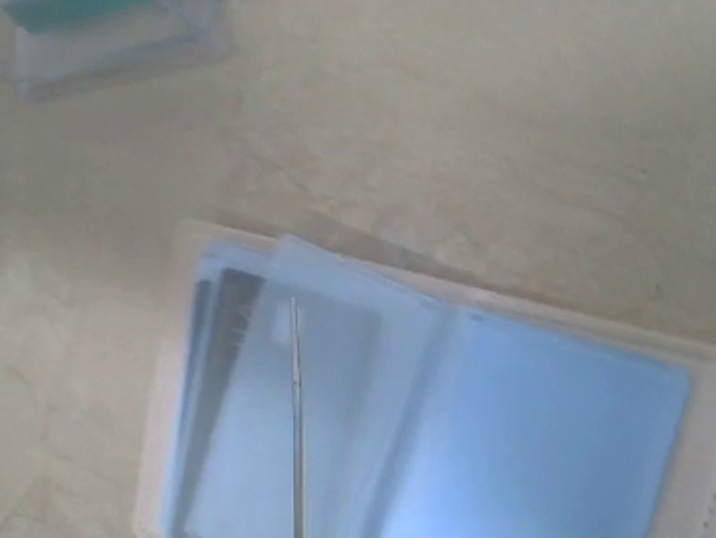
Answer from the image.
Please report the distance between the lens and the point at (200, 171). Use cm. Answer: The point at (200, 171) sits about 24.1 centimeters away.
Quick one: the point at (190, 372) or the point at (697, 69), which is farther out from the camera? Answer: The more distant is the point at (190, 372).
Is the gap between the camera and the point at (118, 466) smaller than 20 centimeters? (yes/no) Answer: no
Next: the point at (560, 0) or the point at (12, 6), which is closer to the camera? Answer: The point at (560, 0).
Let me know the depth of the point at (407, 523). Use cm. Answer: That's 19.2 centimeters.
